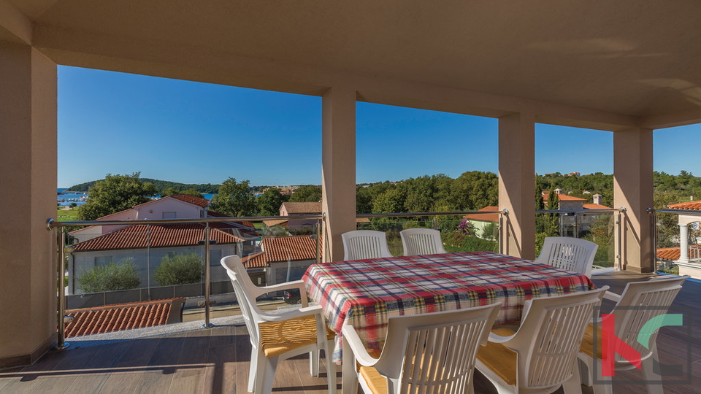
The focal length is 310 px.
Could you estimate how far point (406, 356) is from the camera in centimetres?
108

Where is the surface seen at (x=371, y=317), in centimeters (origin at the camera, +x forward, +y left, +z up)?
(143, -9, -55)

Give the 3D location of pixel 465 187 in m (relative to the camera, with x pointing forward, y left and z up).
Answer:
(17.64, -6.46, 0.51)

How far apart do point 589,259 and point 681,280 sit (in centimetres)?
116

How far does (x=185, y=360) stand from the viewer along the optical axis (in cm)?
227

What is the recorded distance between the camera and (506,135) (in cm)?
445

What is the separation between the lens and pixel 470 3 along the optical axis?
8.89 feet

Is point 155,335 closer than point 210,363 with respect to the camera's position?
No

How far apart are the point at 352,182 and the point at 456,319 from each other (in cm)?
242

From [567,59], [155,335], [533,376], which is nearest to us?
[533,376]

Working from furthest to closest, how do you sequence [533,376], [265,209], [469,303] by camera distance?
1. [265,209]
2. [469,303]
3. [533,376]

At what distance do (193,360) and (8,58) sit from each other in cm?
254

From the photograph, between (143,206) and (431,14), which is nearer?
(431,14)

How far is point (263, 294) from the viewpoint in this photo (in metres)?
2.27

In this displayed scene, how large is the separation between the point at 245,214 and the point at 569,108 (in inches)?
439

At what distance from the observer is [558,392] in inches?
74.1

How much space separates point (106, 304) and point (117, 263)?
34 centimetres

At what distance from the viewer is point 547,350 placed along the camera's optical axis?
1333 mm

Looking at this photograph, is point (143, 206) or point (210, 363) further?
point (143, 206)

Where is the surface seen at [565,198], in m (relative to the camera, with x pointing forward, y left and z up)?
(10.18, -6.97, -0.06)

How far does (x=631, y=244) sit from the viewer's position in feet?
16.6

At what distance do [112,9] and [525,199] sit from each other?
4.78m

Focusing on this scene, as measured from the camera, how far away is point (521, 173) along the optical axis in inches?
166
